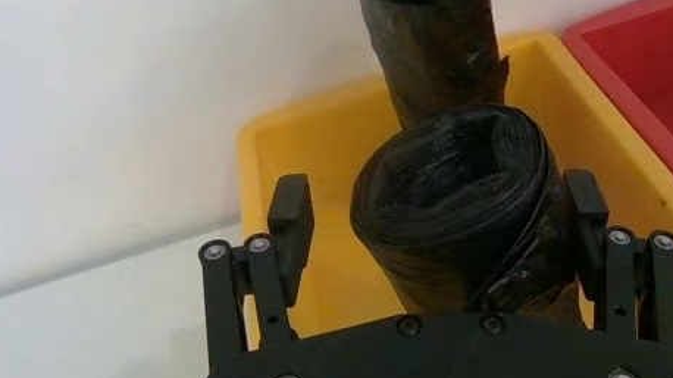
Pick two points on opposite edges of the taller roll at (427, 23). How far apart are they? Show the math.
True size ≈ 4.4 cm
Edges: (370, 35), (489, 10)
Apparent size = √((489 - 370)² + (35 - 10)²) = 122 px
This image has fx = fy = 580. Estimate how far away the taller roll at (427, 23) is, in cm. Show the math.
Distance = focal length · true size / apparent size = 580 · 4.4 / 122 = 20.9 cm
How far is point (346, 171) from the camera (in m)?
0.331
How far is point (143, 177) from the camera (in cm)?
32.4
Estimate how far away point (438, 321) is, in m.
0.115
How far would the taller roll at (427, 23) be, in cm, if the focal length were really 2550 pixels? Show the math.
Distance = focal length · true size / apparent size = 2550 · 4.4 / 122 = 92.0 cm
